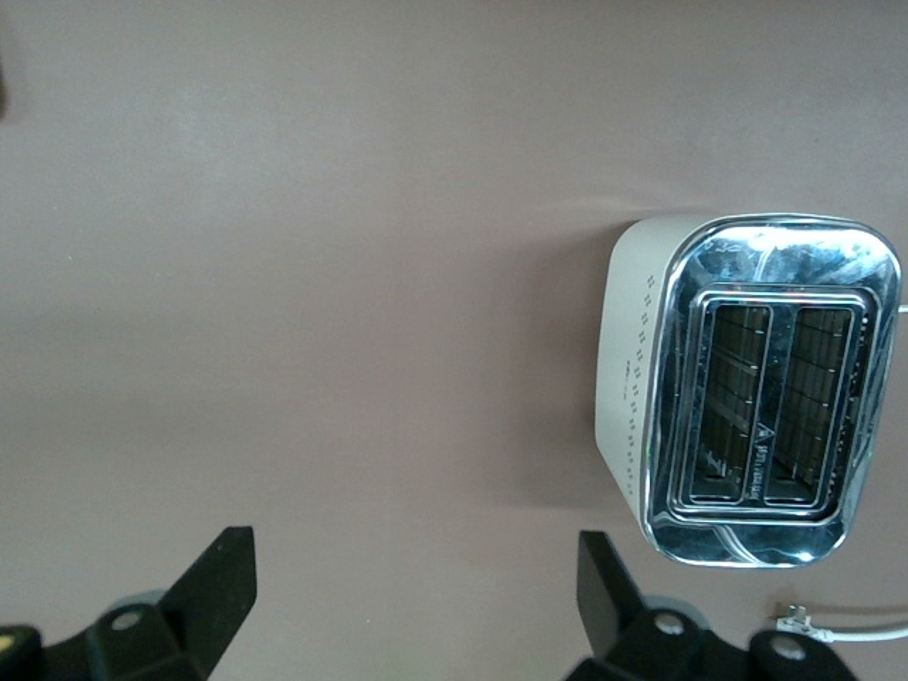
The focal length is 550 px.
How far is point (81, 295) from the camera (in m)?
0.539
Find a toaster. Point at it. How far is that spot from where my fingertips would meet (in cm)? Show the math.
Where the fingertips would meet: at (421, 542), depth ≈ 16.4 cm
Toaster: at (748, 334), depth ≈ 36.3 cm
Forward = object depth - fingertip depth = 36.3 - 16.4 = 19.9 cm
Right of the fingertips ≈ 20.4 cm
Down from the fingertips ≈ -6.5 cm
Distance = √(forward² + right² + down²) = √(19.9² + 20.4² + (-6.5)²) = 29.2 cm
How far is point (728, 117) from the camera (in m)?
0.490
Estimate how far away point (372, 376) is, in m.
0.551
